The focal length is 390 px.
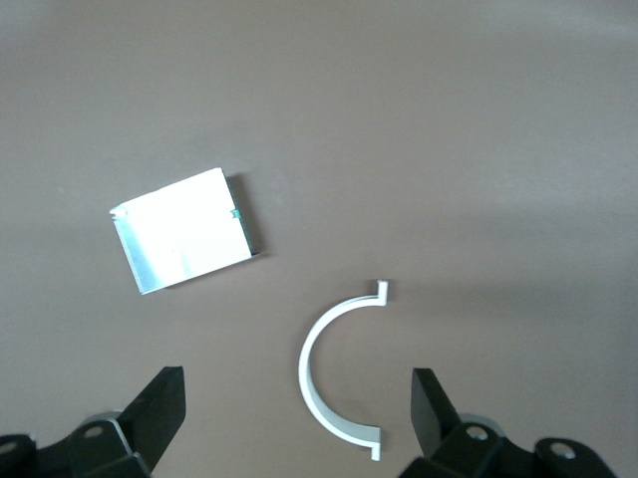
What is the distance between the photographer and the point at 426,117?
15.98 inches

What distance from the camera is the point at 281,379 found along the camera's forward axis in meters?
0.448

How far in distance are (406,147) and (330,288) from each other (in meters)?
0.173

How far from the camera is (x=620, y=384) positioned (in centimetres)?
41.1

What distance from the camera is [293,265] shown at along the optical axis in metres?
0.434

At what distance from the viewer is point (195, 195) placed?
399 mm

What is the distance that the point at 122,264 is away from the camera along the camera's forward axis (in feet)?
1.493

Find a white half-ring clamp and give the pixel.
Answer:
(305, 373)

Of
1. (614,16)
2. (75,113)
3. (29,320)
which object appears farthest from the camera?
(29,320)

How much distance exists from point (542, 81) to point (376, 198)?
206mm

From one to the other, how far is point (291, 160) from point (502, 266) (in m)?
0.255

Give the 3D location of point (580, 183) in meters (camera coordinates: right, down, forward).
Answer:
(0.267, -0.062, 0.396)

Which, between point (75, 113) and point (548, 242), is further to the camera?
point (75, 113)

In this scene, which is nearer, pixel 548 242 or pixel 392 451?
pixel 548 242

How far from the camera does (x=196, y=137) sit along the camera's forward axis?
43.2 centimetres

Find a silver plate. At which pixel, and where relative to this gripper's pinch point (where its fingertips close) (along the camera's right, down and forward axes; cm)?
(184, 232), offset (-13.4, -7.4, 24.0)

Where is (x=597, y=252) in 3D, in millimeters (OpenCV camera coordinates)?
(288, 10, 401)

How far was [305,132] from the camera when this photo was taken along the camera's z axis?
0.420 meters

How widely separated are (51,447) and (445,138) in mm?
399
